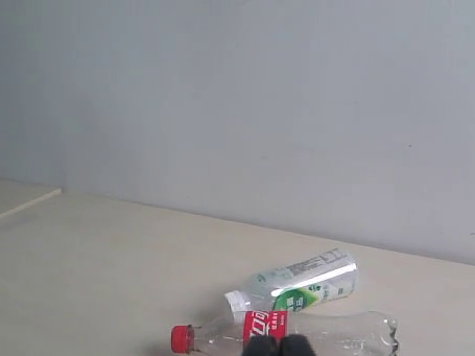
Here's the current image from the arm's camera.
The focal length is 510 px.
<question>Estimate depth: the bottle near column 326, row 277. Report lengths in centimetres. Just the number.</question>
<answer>64.1</answer>
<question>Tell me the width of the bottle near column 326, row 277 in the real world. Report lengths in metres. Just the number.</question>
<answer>0.055</answer>
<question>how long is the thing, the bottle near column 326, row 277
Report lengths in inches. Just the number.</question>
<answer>6.7</answer>
